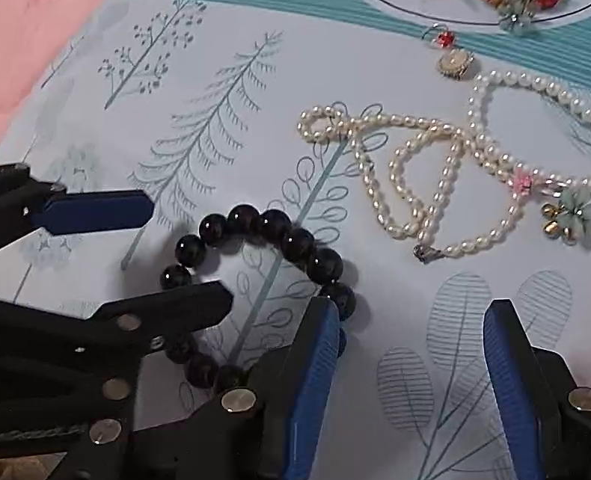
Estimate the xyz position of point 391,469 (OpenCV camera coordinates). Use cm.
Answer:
(3.2, 8.8, 15.6)

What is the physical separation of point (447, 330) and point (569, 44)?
16.2 cm

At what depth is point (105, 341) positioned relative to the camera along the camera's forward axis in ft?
0.421

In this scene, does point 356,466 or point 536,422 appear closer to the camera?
point 536,422

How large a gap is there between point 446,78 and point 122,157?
196mm

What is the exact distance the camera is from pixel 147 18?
0.330 metres

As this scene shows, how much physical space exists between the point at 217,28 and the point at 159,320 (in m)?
0.218

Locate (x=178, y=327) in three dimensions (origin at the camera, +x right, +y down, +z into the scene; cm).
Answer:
(-4.2, 3.0, 15.6)

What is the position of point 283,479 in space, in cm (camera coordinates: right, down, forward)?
(-0.4, 3.8, 6.7)

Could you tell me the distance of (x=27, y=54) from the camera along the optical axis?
2.310 feet

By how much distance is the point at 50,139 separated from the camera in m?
0.314

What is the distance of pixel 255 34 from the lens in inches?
10.66

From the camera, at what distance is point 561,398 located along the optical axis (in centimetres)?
7.4

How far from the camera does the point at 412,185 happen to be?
0.194m

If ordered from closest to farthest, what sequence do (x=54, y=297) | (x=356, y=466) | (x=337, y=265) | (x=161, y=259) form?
(x=356, y=466)
(x=337, y=265)
(x=161, y=259)
(x=54, y=297)

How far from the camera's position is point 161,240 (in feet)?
0.766

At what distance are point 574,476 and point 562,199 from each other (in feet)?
0.456

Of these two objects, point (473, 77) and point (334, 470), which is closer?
point (334, 470)

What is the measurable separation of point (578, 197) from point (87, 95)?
0.333 m

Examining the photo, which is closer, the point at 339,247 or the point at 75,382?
the point at 75,382

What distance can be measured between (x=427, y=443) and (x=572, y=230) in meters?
0.103

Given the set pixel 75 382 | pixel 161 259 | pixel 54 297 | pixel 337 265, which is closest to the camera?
pixel 75 382

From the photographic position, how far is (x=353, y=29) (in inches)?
9.58
